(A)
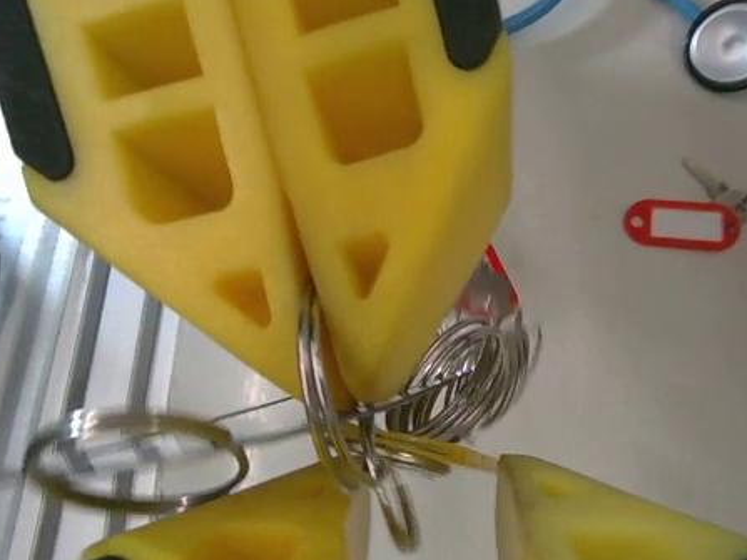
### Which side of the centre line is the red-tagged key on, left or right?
Right.

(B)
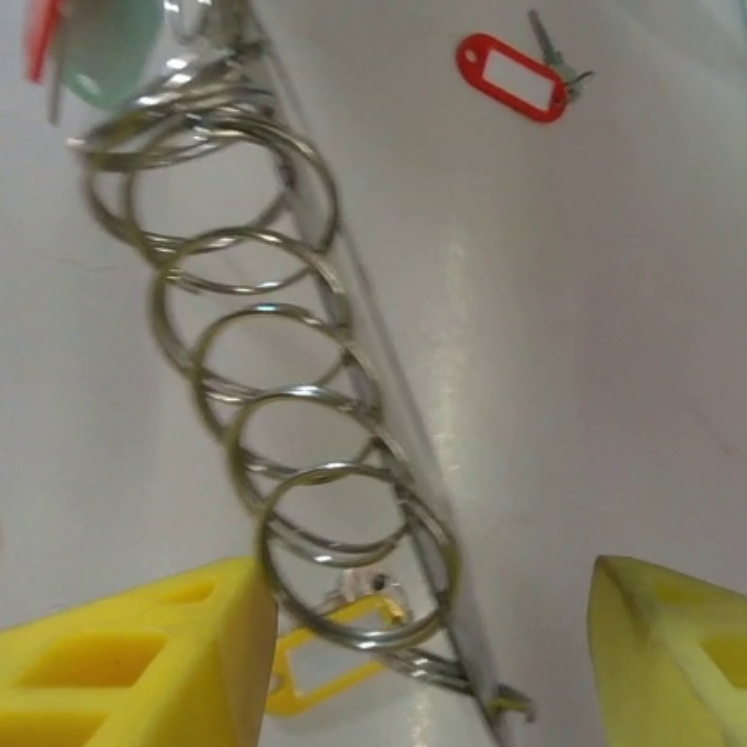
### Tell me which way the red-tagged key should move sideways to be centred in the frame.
Left.

